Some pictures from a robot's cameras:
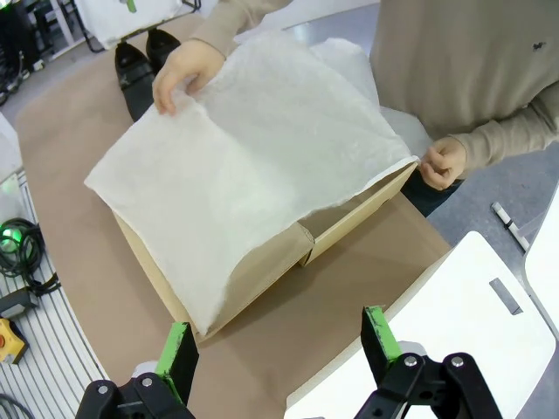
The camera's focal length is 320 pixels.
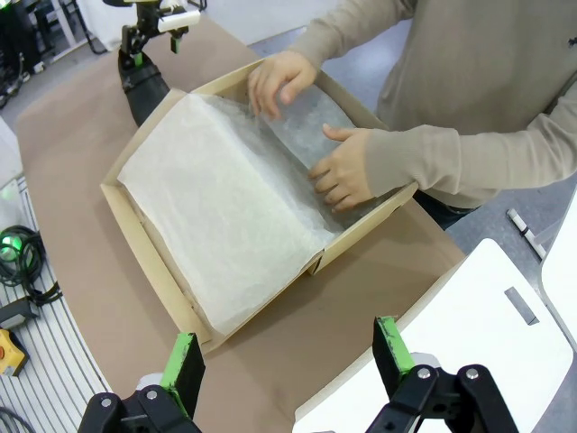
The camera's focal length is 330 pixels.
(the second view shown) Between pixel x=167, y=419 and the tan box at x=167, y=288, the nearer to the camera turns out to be pixel x=167, y=419.
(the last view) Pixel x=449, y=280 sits 359 millimetres from the camera.
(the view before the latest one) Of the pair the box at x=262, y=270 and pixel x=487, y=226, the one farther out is pixel x=487, y=226.
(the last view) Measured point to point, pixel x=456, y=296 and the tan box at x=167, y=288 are 392 millimetres apart.
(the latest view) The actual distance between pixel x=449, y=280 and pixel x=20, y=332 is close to 842 millimetres.
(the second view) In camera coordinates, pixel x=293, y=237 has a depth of 396 millimetres.
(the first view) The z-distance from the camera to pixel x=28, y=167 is 546 millimetres.
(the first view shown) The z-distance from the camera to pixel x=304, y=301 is 469 millimetres.
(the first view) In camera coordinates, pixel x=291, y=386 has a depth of 415 millimetres.
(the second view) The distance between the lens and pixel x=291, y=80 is 472 millimetres.
